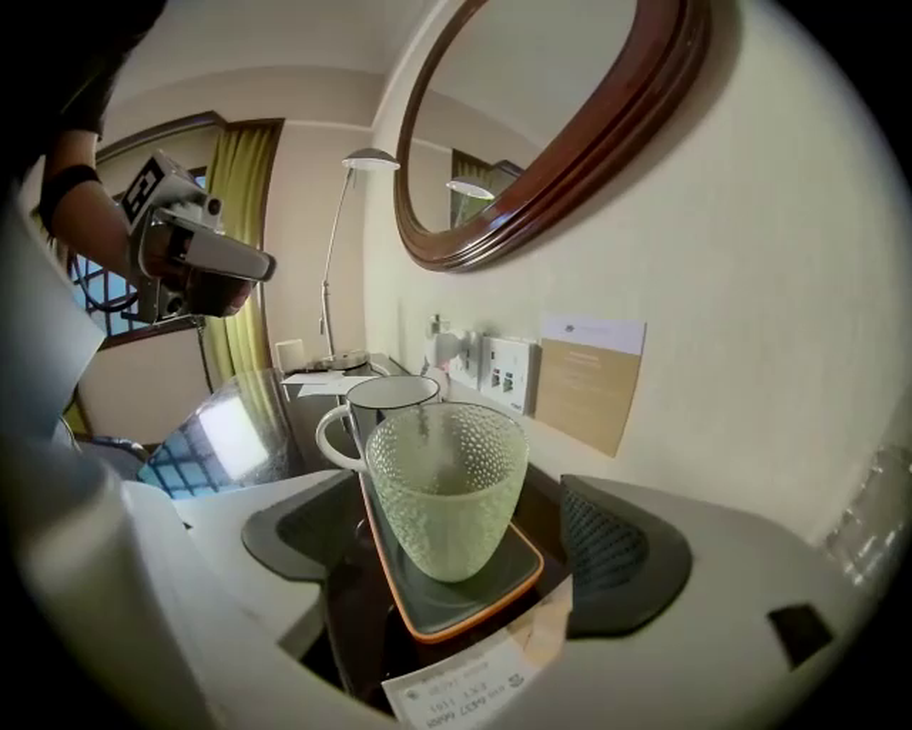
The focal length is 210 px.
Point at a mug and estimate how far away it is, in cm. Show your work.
Location: (372, 399)
Endpoints: (330, 460), (411, 375)
Apparent span = √((411 - 330)² + (460 - 375)²) = 117 px
True span ≈ 10.7 cm
Distance = focal length · true span / apparent span = 210 · 10.7 / 117 = 19.2 cm
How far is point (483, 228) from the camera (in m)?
0.24
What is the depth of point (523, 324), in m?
0.24
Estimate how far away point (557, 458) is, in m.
0.22
